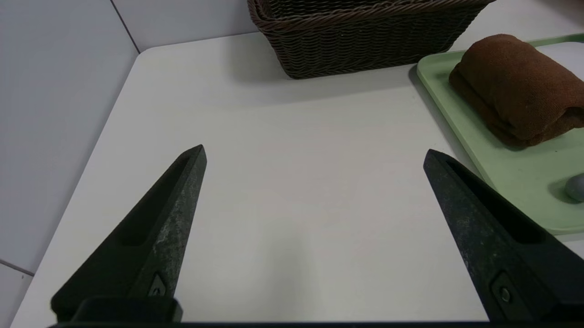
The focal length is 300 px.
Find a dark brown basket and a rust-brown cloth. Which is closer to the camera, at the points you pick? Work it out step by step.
Dark brown basket: at (333, 37), depth ≈ 34.9 cm
Rust-brown cloth: at (520, 89), depth ≈ 28.0 cm
Comparison: 28.0 < 34.9
Closer to the camera: rust-brown cloth
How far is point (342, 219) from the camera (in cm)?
27.1
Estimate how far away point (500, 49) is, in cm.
30.9
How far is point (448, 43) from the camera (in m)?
0.387
